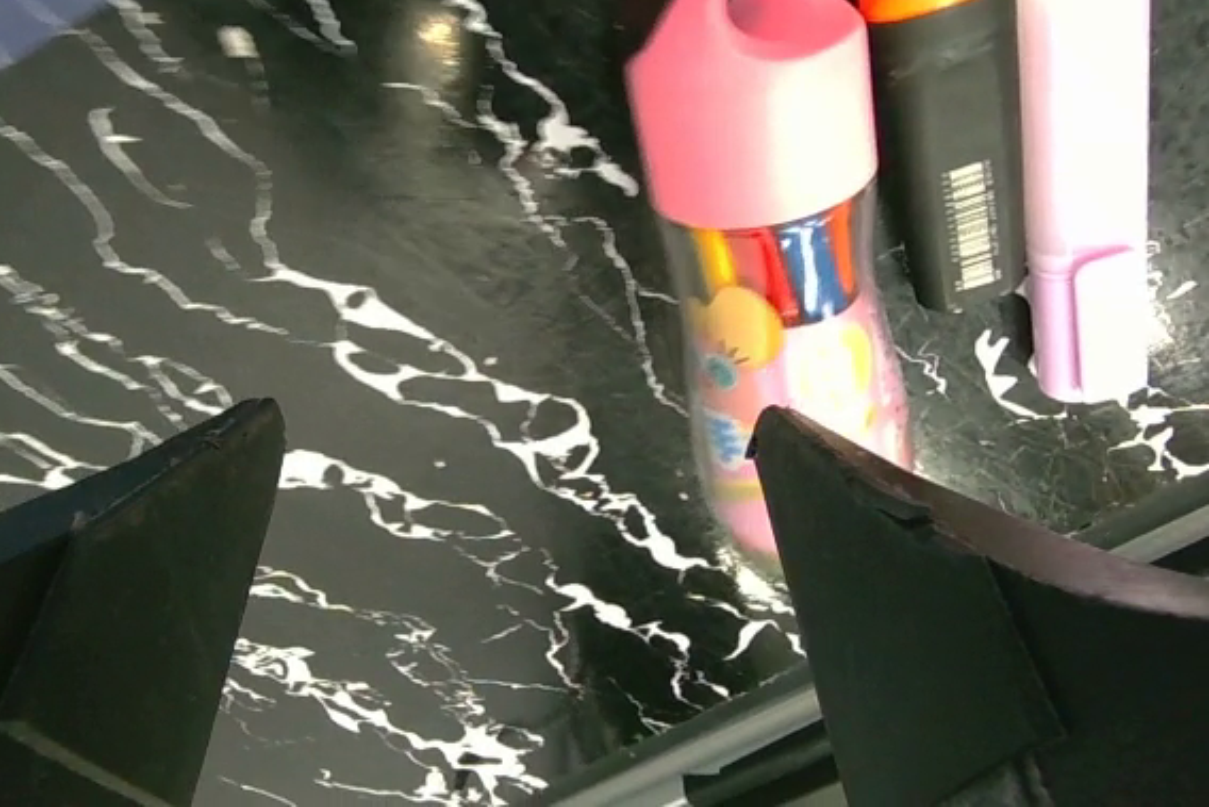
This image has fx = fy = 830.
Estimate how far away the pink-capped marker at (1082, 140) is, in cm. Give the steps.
Real size ≈ 2.4 cm
Opposite edges: (1022, 140), (1148, 140)
Size in pixels = 1148 - 1022 = 126 px
Distance from the camera = focal length × real size / size in pixels = 830 × 2.4 / 126 = 15.8 cm
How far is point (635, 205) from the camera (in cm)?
19.1
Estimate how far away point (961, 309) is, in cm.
20.4
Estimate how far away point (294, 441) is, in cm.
23.3
